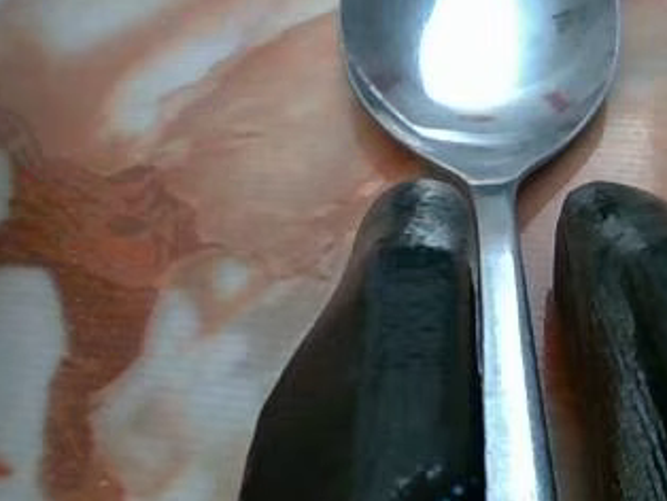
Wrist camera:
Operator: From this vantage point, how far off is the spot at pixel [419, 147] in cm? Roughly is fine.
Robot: 12 centimetres.
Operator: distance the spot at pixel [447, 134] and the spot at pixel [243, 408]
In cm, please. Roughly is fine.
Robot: 5 centimetres.
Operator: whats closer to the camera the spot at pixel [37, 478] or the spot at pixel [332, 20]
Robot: The spot at pixel [37, 478].
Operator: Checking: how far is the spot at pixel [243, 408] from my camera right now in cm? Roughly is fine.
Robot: 10 centimetres.
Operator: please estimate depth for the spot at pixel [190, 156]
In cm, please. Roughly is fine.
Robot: 12 centimetres.
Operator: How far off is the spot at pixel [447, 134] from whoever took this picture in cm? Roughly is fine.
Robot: 12 centimetres.
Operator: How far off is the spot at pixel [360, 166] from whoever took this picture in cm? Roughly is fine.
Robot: 12 centimetres.
